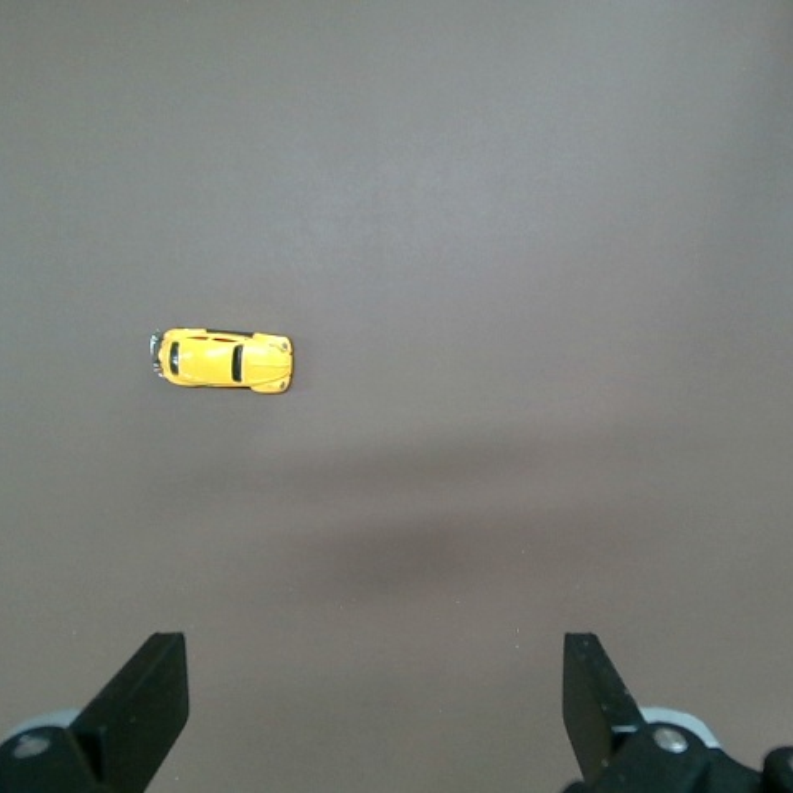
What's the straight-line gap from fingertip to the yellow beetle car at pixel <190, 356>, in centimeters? About 39.1 centimeters straight-line.
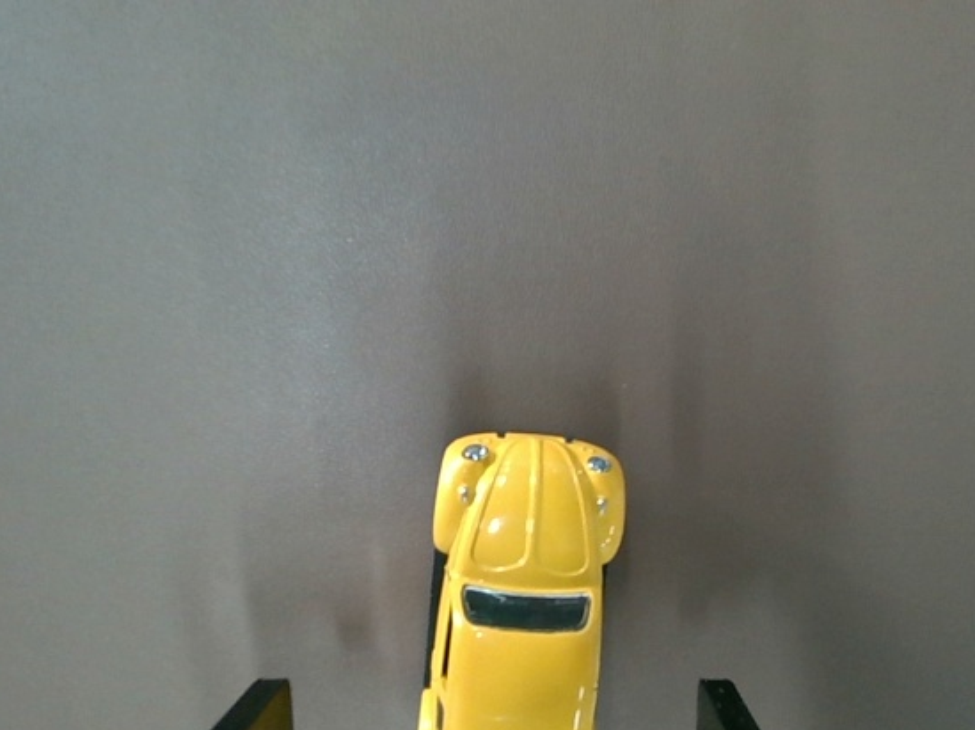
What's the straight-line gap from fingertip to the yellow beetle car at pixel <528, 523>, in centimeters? About 4.5 centimeters straight-line.
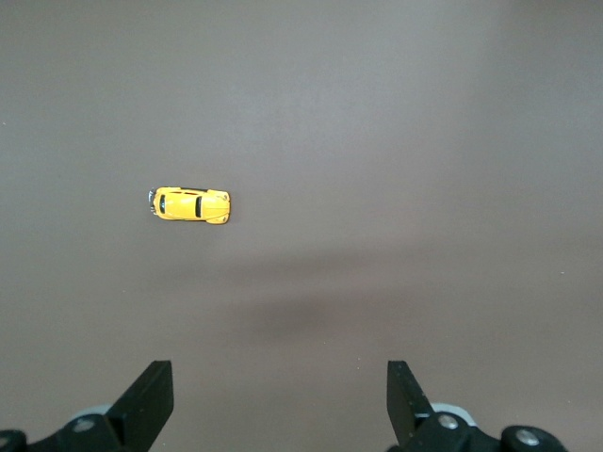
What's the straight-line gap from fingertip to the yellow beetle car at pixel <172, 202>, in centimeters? About 39.2 centimeters straight-line.
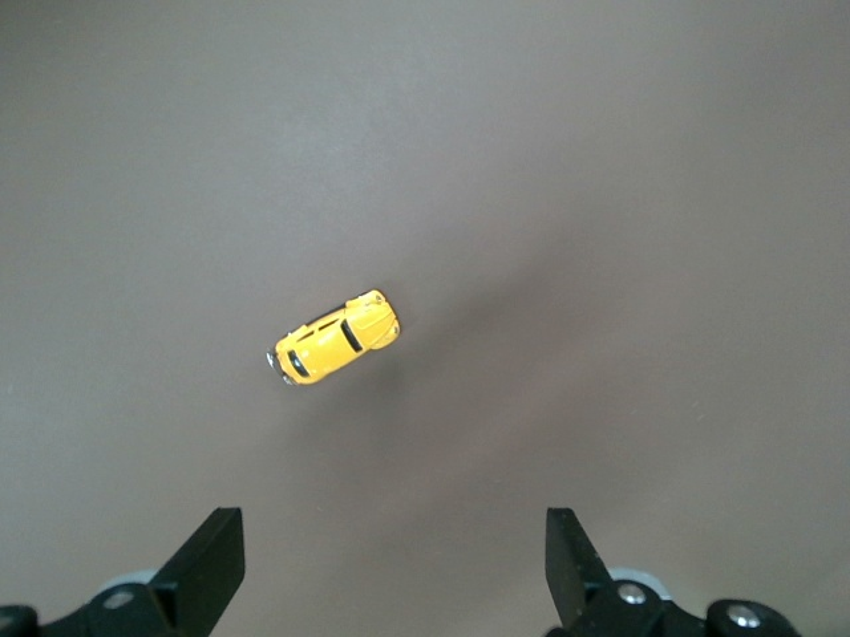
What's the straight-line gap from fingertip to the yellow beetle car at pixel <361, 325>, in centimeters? About 27.6 centimeters straight-line.
